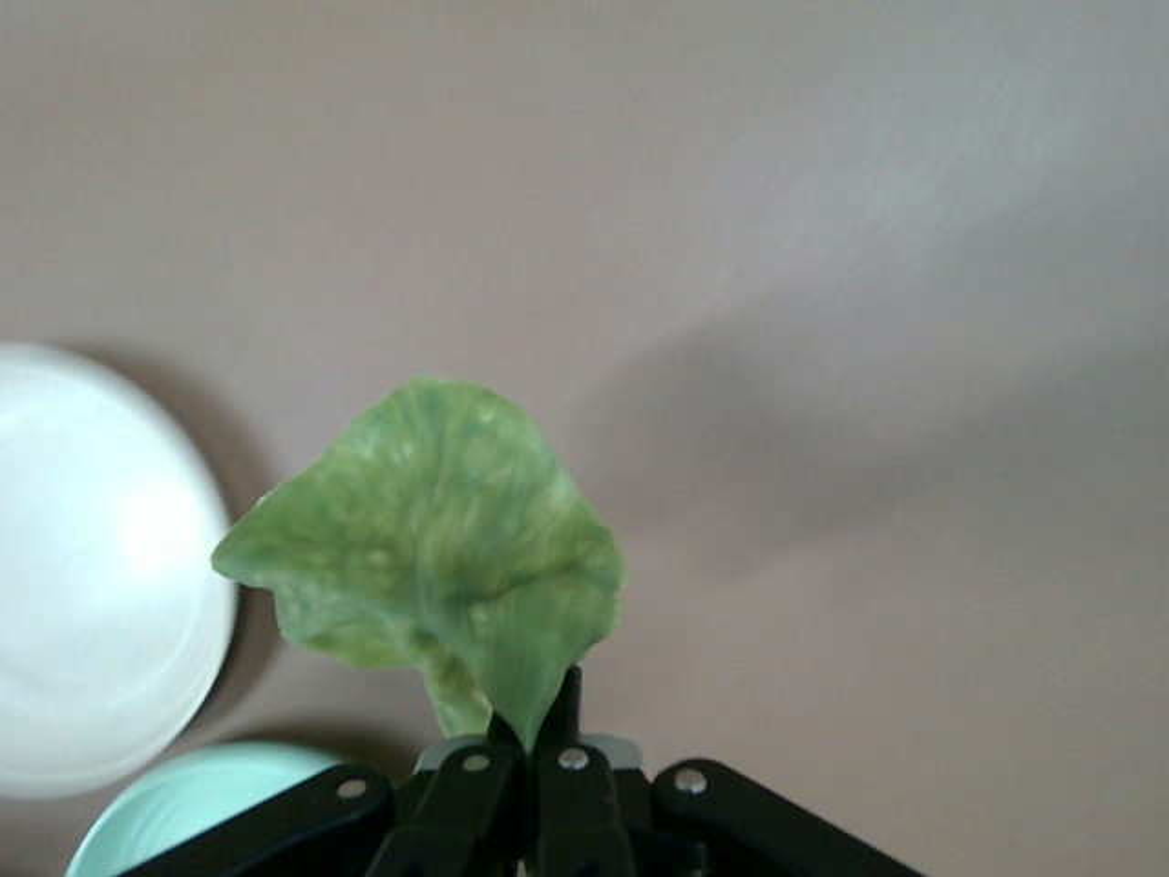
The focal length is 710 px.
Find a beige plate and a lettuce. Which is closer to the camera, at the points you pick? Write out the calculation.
Beige plate: pixel (94, 569), depth: about 31.9 cm
Lettuce: pixel (439, 549), depth: about 13.5 cm
Comparison: 13.5 < 31.9
Closer: lettuce
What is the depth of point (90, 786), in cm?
31.6
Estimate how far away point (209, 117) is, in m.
0.307
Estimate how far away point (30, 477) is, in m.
0.317
